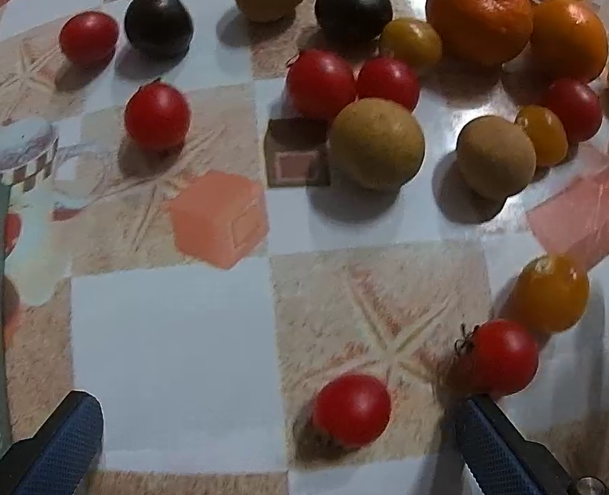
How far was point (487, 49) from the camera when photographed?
12.4 centimetres

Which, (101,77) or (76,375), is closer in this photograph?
(76,375)

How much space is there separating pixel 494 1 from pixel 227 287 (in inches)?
5.00

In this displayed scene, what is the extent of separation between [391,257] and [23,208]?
0.423 feet

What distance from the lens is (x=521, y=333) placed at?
0.333 ft

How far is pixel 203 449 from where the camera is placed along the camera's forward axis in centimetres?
11.0

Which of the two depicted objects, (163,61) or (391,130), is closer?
(391,130)

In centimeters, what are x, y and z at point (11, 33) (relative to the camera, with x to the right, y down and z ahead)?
(-14.3, -11.0, 15.5)

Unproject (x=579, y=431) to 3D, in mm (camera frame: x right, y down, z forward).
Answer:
(90, 57, 107)

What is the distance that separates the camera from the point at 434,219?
4.97 inches

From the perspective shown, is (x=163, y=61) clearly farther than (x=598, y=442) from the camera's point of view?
Yes

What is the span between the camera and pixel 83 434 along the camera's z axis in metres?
0.096

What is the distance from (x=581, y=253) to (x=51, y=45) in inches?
8.93

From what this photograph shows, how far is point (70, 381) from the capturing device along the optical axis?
0.378ft

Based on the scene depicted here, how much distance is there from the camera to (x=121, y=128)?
13.7 cm

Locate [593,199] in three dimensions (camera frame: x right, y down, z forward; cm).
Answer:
(10.4, -1.9, 12.7)

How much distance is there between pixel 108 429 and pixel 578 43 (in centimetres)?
20.6

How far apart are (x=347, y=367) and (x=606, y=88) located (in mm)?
158

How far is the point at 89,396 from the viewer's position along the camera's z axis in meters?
0.104

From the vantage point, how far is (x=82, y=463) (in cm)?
9.2

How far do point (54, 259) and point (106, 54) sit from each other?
0.081 m
